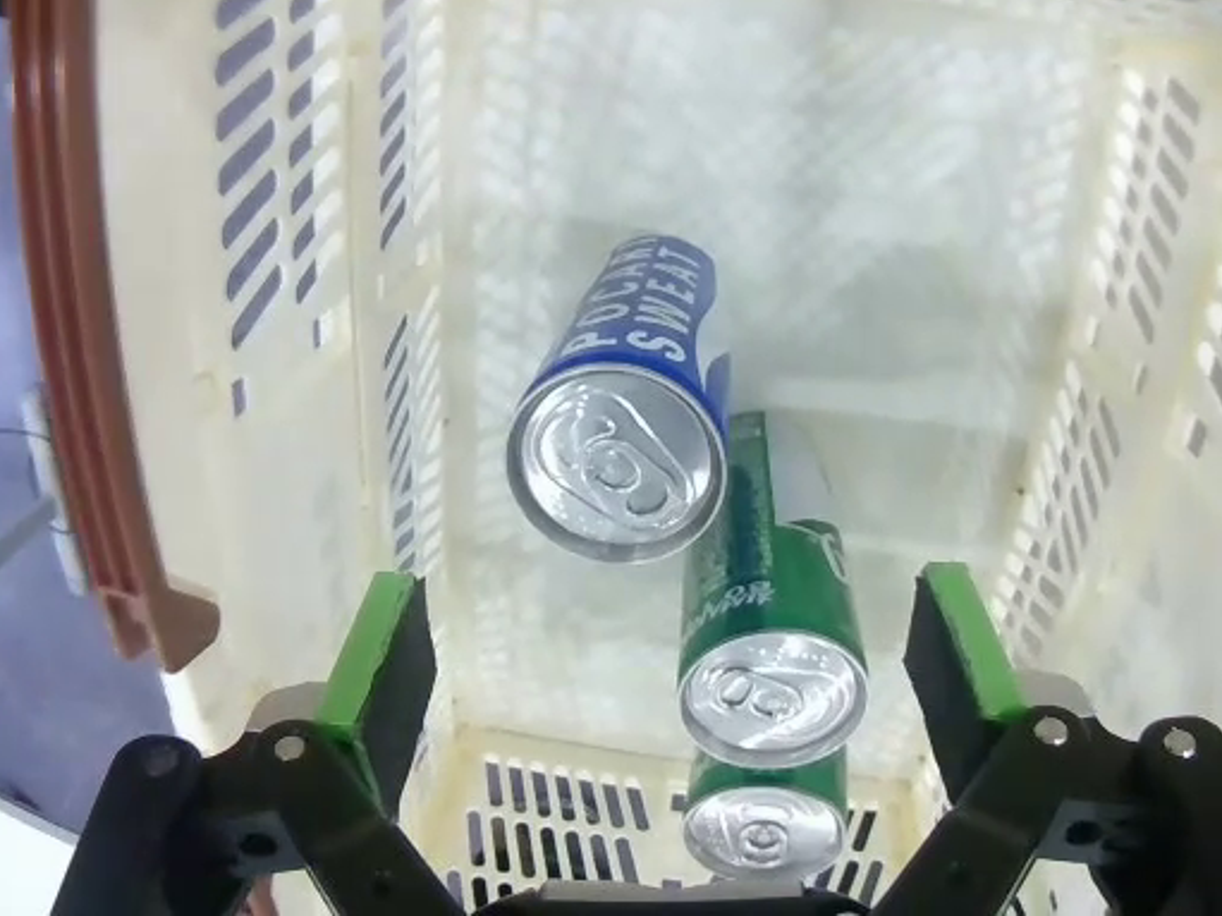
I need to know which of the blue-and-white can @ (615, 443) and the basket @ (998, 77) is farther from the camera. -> Probably the basket.
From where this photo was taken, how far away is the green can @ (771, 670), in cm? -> About 21.4 cm.
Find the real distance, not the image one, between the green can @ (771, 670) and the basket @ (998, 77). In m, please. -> I get 0.206 m.
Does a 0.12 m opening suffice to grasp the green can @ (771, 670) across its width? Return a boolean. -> true
